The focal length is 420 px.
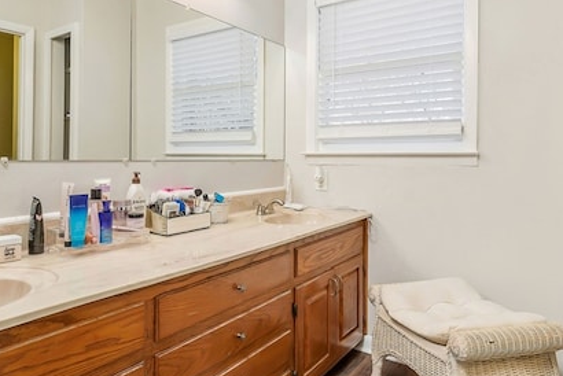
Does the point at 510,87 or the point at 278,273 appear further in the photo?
the point at 510,87

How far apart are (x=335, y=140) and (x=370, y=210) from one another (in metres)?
0.46

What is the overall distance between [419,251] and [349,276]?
40 centimetres

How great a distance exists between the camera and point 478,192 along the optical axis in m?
2.13

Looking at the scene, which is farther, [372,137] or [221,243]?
[372,137]

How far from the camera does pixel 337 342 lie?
2.13m

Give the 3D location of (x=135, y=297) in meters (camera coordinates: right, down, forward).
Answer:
(-0.37, 0.28, 1.06)

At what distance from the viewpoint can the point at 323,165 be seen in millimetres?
2539

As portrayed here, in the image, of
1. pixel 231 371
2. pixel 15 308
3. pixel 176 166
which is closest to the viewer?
pixel 15 308

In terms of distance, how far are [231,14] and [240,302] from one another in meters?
1.55

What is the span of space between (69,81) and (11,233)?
0.58m

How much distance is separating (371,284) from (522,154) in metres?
1.02

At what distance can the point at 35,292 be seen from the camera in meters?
0.94

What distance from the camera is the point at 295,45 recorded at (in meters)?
2.60

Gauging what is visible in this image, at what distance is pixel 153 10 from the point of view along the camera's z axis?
1772 mm

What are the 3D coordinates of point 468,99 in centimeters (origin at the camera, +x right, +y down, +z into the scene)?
(92, -44, 212)

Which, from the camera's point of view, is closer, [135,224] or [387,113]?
[135,224]

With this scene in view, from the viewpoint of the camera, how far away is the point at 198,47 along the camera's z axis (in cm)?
203

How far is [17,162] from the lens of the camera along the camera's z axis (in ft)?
4.39

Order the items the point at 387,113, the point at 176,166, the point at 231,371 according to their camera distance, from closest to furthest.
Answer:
the point at 231,371, the point at 176,166, the point at 387,113

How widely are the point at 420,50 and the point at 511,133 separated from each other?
61 centimetres

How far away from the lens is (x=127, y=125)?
1709 mm

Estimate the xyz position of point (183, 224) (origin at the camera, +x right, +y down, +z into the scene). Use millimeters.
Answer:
(-405, 146, 1697)
